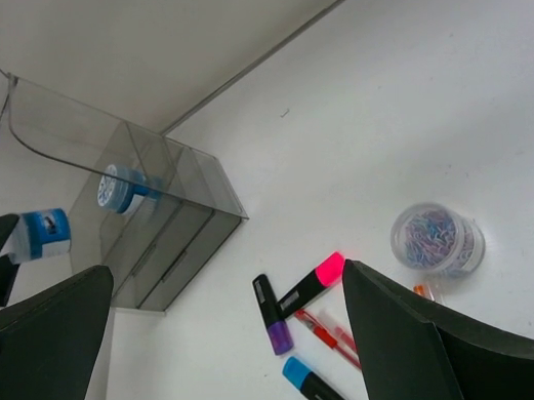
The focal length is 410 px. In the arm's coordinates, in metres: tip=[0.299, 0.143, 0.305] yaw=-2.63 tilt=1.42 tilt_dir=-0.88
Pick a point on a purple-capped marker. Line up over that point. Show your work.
Purple-capped marker: at (276, 326)
Where the gripper would land: (511, 346)
Error right in the image ~ -0.238 m
Error up in the image ~ 0.054 m
Image right, in the arm's axes = (cos(yaw), sin(yaw)) = (cos(-2.63), sin(-2.63)) = (-0.872, -0.490)
Image up, in the arm's axes = (-sin(yaw), cos(yaw)) = (0.490, -0.872)
Move = error right * image right + error up * image up = -0.238 * (-0.872, -0.490) + 0.054 * (0.490, -0.872) = (0.234, 0.070) m
New position = tip + move = (0.299, 0.143) + (0.234, 0.070) = (0.533, 0.213) m
Length of the move = sqrt(0.234**2 + 0.070**2) = 0.244 m
Lined up to begin with (within 0.02 m)? 0.244 >= 0.02, so no
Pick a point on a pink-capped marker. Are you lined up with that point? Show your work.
Pink-capped marker: at (326, 275)
Where the gripper would land: (511, 346)
Error right in the image ~ -0.153 m
Error up in the image ~ 0.095 m
Image right, in the arm's axes = (cos(yaw), sin(yaw)) = (cos(-2.63), sin(-2.63)) = (-0.872, -0.490)
Image up, in the arm's axes = (-sin(yaw), cos(yaw)) = (0.490, -0.872)
Move = error right * image right + error up * image up = -0.153 * (-0.872, -0.490) + 0.095 * (0.490, -0.872) = (0.180, -0.008) m
New position = tip + move = (0.299, 0.143) + (0.180, -0.008) = (0.479, 0.135) m
Length of the move = sqrt(0.180**2 + (-0.008)**2) = 0.180 m
Lined up (within 0.02 m)? 0.180 >= 0.02, so no
